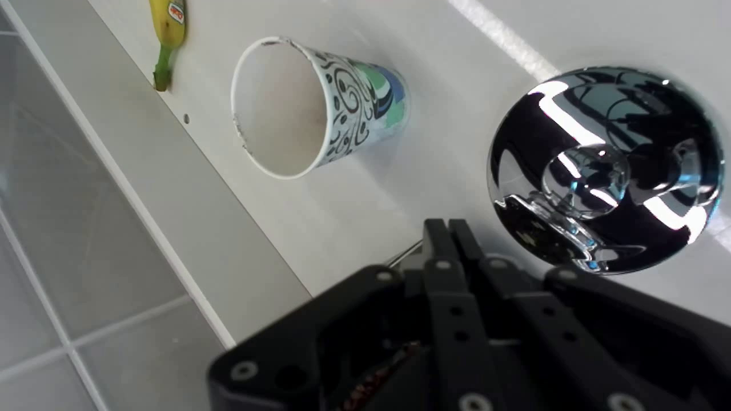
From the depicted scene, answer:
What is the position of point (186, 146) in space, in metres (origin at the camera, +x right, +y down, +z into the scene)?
(-0.229, -0.075, 0.525)

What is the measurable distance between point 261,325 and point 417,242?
0.180 metres

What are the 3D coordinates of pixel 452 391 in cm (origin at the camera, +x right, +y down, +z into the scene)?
(1.4, 3.1, 7.1)

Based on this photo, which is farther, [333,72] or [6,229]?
[6,229]

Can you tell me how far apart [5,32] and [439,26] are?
0.546 metres

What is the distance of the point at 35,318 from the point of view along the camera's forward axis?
333 mm

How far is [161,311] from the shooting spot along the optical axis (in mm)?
385

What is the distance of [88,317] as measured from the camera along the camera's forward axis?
0.352 m

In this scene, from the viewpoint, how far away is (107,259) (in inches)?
15.48

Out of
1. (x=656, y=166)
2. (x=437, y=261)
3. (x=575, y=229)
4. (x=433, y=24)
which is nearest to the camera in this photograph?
(x=437, y=261)

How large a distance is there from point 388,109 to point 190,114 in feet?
1.083

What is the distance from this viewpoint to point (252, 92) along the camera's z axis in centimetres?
28.9

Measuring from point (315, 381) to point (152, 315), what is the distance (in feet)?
1.144

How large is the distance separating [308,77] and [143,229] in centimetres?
26.1

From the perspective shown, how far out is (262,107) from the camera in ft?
0.970

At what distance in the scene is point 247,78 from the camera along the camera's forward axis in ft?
0.924

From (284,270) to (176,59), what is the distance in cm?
29.5

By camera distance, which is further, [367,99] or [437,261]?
[367,99]

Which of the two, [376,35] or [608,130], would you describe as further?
[376,35]

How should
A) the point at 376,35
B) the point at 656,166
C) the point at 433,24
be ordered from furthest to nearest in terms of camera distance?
the point at 376,35
the point at 433,24
the point at 656,166

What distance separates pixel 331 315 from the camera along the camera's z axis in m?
0.103

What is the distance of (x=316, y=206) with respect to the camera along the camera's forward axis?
1.409 feet

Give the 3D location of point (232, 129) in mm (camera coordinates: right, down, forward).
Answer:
(-158, -89, 484)
